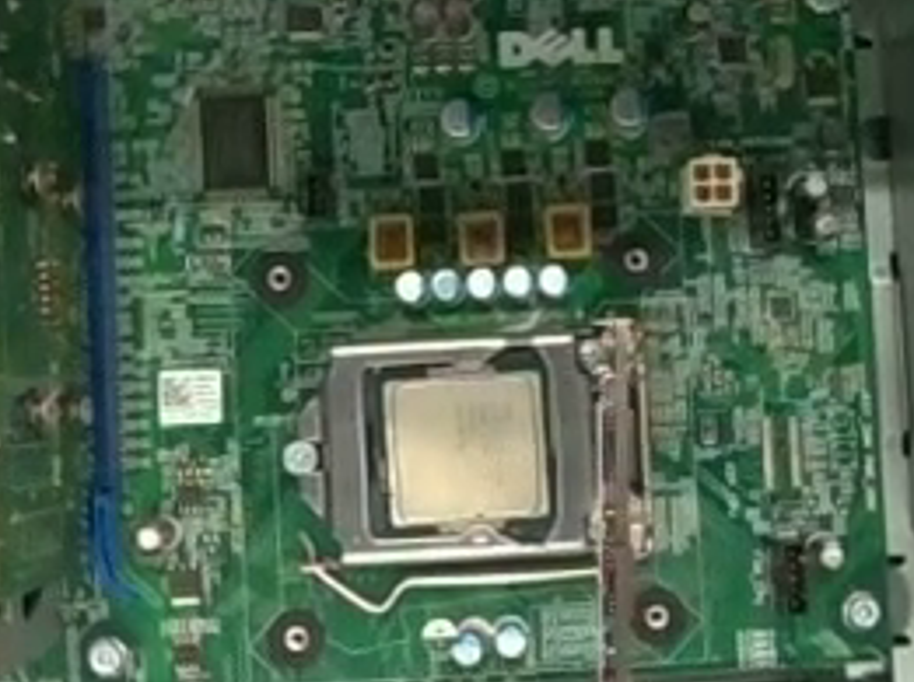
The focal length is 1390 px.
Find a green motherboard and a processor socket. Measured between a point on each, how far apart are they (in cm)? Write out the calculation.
Green motherboard: pixel (313, 208), depth ≈ 28.9 cm
Processor socket: pixel (460, 452), depth ≈ 28.6 cm
Offset in the image plane ≈ 5.9 cm
Depth offset = 28.9 − 28.6 = 0.3 cm
Straight-line distance = √(offset in the image plane² + depth offset²) = √(5.9² + 0.3²) = 5.9 cm
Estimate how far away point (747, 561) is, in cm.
29.4
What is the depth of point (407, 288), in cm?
28.5
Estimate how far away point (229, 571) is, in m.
0.289
